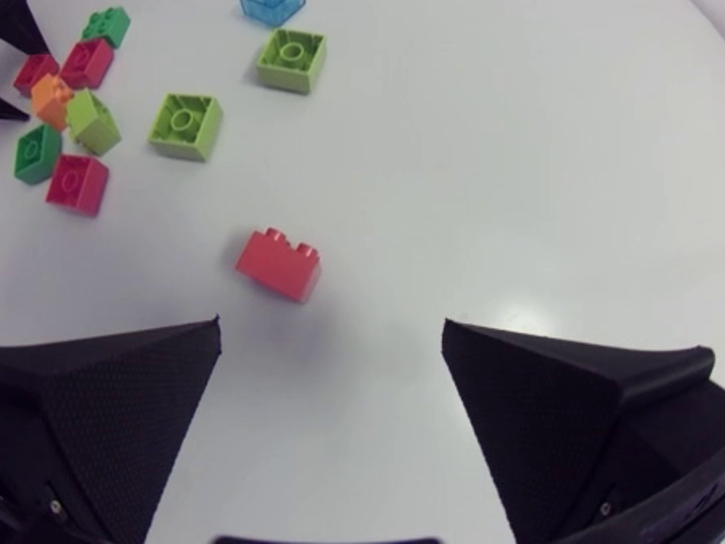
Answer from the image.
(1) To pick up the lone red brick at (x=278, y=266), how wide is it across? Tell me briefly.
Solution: I'd estimate 2.2 centimetres.
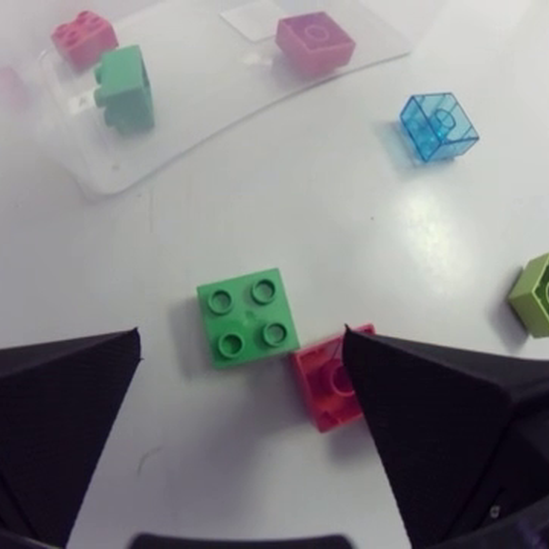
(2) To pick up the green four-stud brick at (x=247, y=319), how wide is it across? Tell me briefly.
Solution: I'd estimate 3.1 centimetres.
